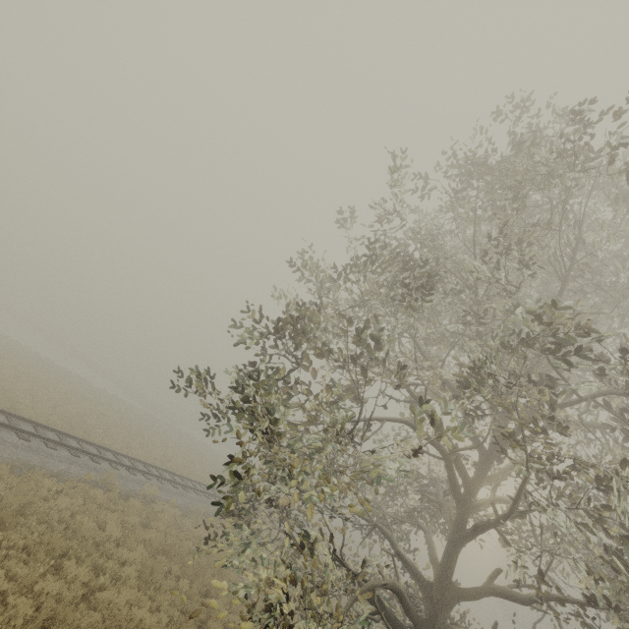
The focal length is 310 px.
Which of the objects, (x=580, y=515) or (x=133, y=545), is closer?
(x=580, y=515)

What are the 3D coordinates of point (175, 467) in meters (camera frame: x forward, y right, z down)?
(23.55, -10.41, 11.44)

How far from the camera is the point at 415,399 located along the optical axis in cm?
883

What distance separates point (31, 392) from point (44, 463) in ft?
33.7

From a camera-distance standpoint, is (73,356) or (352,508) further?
(73,356)

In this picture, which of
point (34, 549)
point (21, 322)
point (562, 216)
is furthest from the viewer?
point (21, 322)

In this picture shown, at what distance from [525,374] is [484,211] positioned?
435cm

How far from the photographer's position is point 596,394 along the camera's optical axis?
6758mm

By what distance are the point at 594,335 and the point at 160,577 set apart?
57.7 feet

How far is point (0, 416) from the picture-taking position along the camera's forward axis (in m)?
12.7

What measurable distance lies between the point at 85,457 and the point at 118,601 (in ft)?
28.2

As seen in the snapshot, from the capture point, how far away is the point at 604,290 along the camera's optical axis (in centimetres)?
809

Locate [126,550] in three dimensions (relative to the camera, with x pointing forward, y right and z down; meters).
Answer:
(9.55, -5.71, 7.18)

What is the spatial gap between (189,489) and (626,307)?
2277cm

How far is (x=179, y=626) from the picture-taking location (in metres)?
8.05

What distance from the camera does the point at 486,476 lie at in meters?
8.98

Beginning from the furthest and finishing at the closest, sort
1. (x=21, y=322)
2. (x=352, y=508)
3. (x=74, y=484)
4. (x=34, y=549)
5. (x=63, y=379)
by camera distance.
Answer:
1. (x=21, y=322)
2. (x=63, y=379)
3. (x=74, y=484)
4. (x=34, y=549)
5. (x=352, y=508)

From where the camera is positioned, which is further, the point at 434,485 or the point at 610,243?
the point at 434,485

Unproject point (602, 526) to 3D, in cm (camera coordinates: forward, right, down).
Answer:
(508, 466, 342)

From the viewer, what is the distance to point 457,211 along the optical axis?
872 cm
